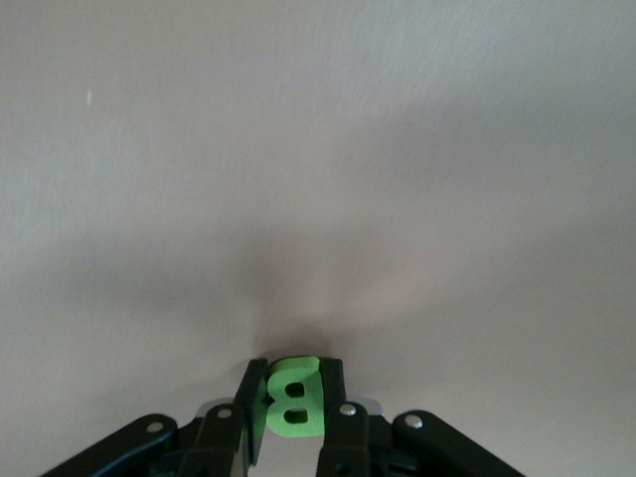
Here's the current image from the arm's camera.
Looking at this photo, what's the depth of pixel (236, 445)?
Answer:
The distance between the lens and pixel (236, 445) is 3.9 inches.
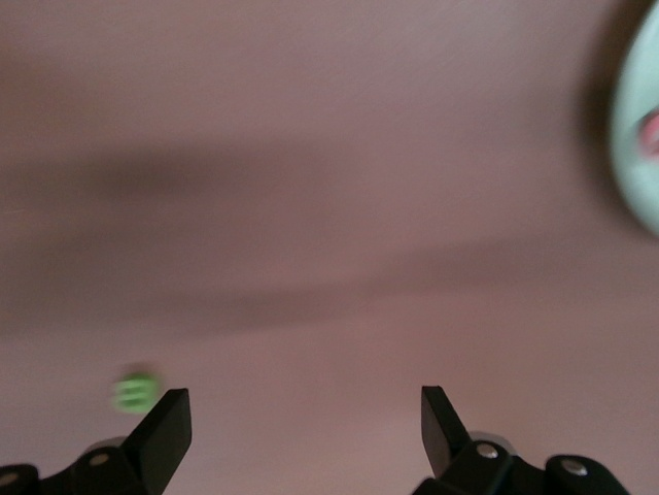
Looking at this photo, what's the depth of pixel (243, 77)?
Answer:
The distance between the lens and pixel (243, 77) is 8.9 inches.
